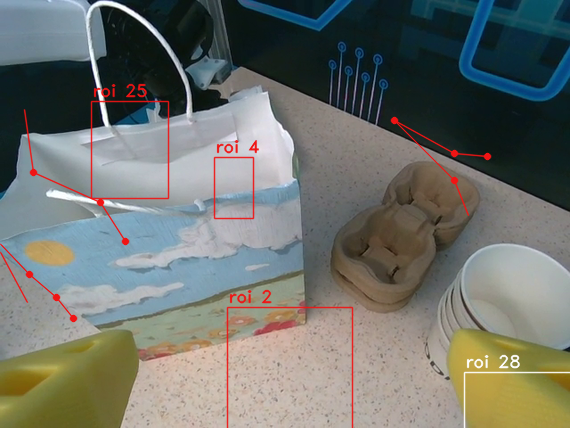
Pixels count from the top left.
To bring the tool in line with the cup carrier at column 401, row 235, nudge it right.
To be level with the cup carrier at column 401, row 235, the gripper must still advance 0.304 meters.
